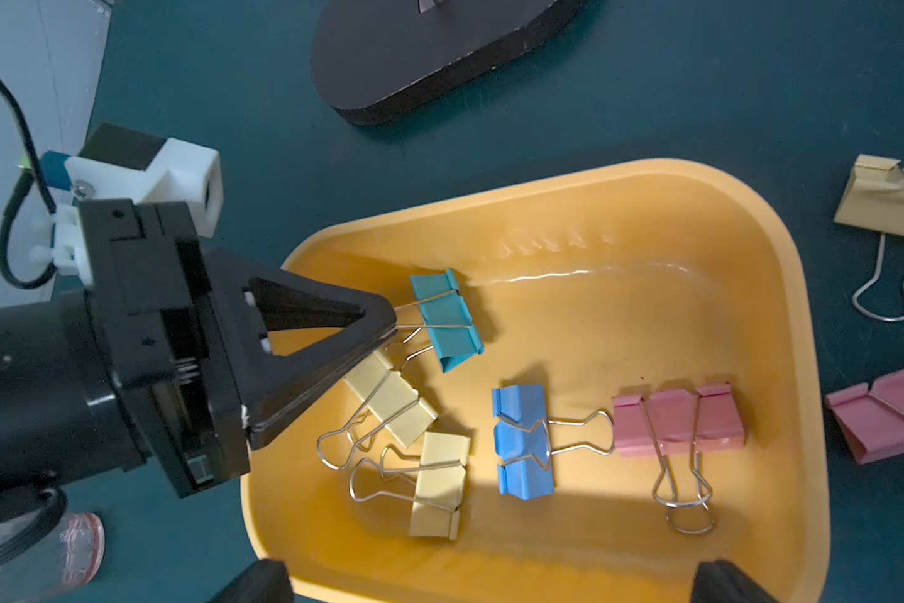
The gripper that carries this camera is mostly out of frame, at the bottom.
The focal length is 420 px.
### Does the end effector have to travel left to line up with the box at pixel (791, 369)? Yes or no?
No

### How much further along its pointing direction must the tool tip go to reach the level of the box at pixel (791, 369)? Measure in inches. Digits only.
2.3

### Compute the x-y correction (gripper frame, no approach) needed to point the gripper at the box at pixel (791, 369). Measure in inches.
right: 4.0, up: 0.8

